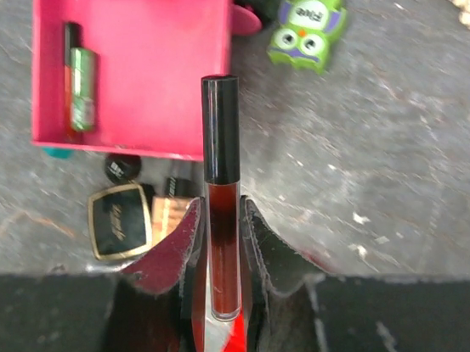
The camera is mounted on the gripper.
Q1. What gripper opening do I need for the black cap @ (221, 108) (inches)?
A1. About 0.5 in

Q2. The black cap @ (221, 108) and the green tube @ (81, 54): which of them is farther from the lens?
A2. The green tube

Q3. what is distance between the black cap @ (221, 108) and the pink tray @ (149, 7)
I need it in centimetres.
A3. About 21.0 cm

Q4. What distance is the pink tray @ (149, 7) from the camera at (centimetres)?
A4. About 29.7 cm

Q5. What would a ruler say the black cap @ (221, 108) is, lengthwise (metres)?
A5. About 0.039 m

